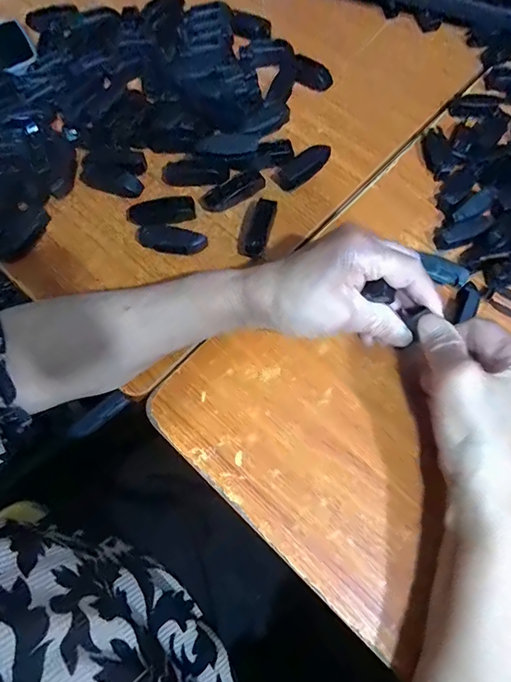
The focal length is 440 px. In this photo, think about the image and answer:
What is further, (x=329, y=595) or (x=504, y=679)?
(x=329, y=595)

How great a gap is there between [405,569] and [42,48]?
0.577 metres

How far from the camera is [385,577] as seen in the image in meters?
0.287

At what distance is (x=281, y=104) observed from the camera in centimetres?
42.8

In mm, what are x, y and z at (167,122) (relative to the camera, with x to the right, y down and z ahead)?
(-82, -205, 410)

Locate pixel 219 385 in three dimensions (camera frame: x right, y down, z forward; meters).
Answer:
(-0.027, 0.034, 0.331)

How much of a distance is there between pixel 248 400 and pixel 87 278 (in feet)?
0.553

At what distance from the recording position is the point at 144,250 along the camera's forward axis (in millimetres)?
373

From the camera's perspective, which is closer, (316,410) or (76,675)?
(76,675)

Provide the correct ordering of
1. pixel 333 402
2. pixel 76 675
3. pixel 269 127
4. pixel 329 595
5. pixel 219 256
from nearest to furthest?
pixel 76 675 < pixel 329 595 < pixel 333 402 < pixel 219 256 < pixel 269 127

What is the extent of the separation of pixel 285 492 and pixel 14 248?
0.975 ft

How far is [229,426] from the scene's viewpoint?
32.1 cm

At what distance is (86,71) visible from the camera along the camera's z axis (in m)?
0.437

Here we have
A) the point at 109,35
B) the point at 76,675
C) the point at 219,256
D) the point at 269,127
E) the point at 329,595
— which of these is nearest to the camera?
the point at 76,675

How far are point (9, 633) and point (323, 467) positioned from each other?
0.199 meters

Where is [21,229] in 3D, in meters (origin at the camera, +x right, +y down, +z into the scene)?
(-0.196, -0.094, 0.367)

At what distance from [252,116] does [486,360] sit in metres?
0.300

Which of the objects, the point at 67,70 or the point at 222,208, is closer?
the point at 222,208

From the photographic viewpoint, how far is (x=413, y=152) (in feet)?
1.337

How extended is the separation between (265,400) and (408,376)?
0.360ft

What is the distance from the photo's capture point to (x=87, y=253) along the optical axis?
0.372m

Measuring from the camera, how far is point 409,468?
1.009 feet

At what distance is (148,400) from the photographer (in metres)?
0.329
